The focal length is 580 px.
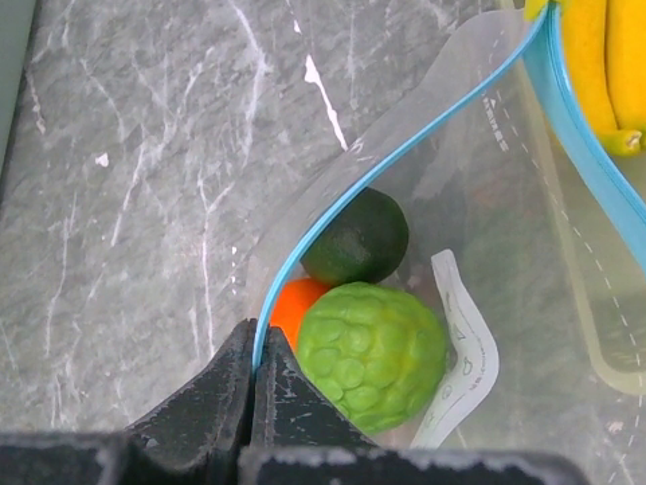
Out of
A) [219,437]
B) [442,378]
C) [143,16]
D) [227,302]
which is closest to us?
[219,437]

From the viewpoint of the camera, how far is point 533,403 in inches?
13.83

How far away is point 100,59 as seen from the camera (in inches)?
18.19

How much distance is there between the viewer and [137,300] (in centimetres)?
42.6

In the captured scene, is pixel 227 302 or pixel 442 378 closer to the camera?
pixel 442 378

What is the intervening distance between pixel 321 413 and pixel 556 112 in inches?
4.38

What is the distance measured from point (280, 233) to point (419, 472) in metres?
0.36

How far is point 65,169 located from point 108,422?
0.666 ft

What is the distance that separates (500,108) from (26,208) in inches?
14.58

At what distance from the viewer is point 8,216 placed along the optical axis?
1.529ft

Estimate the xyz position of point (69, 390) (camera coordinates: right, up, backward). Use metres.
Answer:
(-0.197, -0.114, -0.432)

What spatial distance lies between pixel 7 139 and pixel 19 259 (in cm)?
10.4

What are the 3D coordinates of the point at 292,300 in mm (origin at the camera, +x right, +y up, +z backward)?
(-17, -31, -312)

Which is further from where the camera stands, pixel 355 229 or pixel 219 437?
pixel 355 229

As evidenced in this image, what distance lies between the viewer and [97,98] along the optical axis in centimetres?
45.8

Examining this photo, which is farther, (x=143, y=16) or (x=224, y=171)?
(x=143, y=16)

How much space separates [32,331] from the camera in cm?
44.7

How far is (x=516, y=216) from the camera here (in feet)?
1.21

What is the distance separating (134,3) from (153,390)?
0.30 m

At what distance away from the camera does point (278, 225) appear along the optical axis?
401 millimetres

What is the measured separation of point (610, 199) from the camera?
0.15 meters

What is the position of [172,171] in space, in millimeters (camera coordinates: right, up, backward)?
(-114, 53, -432)

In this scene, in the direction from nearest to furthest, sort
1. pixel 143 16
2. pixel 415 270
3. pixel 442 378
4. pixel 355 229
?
pixel 442 378 → pixel 355 229 → pixel 415 270 → pixel 143 16
